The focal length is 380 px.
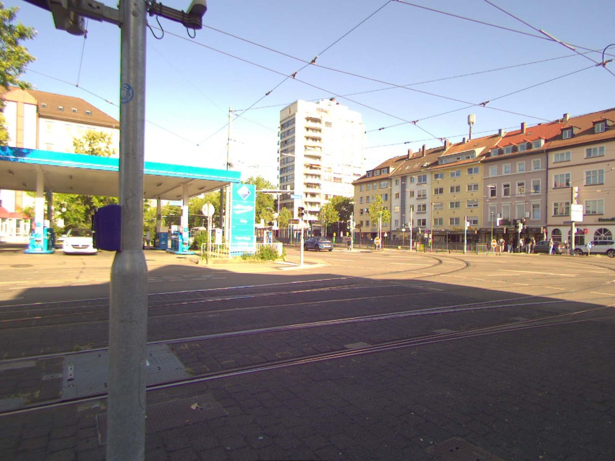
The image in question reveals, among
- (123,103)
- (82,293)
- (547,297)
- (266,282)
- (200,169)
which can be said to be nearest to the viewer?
(123,103)

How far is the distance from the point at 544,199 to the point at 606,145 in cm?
954

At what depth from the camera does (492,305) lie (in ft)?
25.2

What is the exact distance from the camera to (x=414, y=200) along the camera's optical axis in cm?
7646

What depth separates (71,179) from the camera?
85.0 feet

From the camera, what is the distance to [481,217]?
6443 centimetres

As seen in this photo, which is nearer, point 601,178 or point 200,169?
point 200,169

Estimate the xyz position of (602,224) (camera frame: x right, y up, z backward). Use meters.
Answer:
(38.06, 0.78, -50.22)

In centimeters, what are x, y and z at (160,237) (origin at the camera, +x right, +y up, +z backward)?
(-1227, -54, -3110)

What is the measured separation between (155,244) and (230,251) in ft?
46.0

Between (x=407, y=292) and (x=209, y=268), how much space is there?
29.1ft

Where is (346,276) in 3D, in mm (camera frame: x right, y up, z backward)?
(1251, -1455, -12419)

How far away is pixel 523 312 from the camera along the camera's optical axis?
705cm

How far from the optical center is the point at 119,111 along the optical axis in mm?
1542

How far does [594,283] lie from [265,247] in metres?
13.5

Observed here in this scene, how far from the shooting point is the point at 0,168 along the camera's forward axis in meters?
21.3

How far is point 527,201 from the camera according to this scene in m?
58.4

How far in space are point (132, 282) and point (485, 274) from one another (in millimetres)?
11871

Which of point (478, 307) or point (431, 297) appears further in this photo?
point (431, 297)

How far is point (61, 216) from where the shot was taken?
4345cm

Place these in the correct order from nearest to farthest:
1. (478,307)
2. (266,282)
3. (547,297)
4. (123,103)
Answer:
(123,103) < (478,307) < (547,297) < (266,282)

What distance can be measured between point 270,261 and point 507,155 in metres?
54.9

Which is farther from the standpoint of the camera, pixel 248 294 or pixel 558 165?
pixel 558 165
